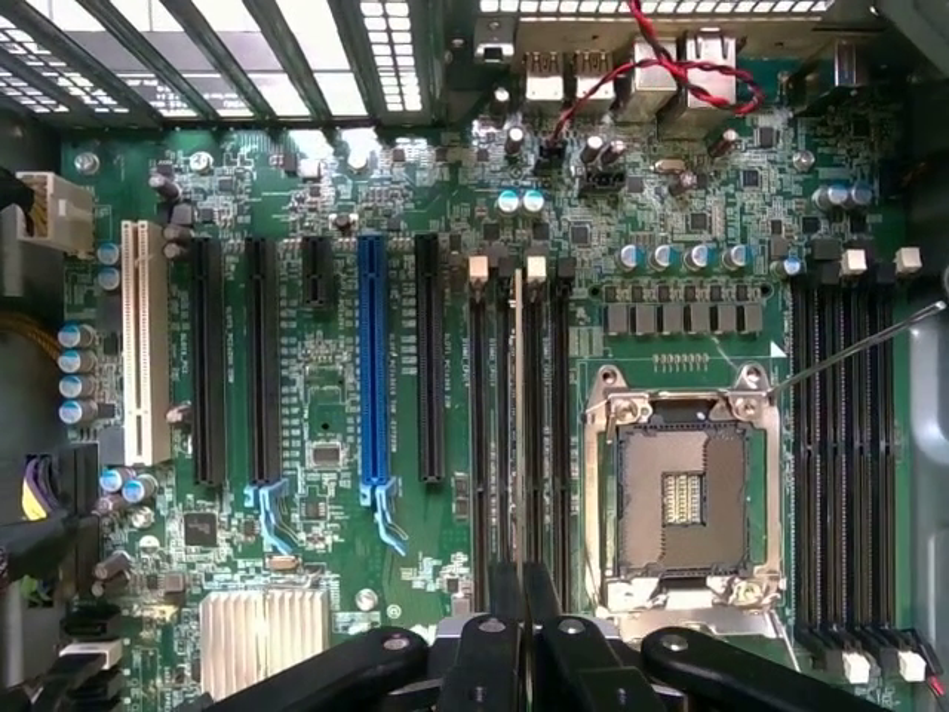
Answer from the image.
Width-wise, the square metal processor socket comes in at 5 cm.
